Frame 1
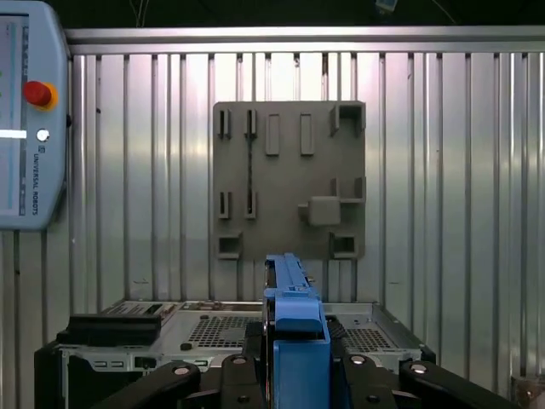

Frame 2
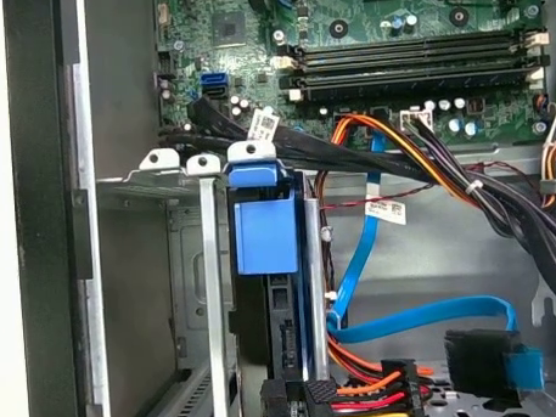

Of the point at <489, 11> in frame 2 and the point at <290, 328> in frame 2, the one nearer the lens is the point at <290, 328> in frame 2.
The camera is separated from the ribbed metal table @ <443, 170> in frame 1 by 47 cm.
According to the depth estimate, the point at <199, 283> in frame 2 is 33 cm from the camera.
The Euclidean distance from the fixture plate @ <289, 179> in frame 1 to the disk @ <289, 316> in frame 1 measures 34 cm.
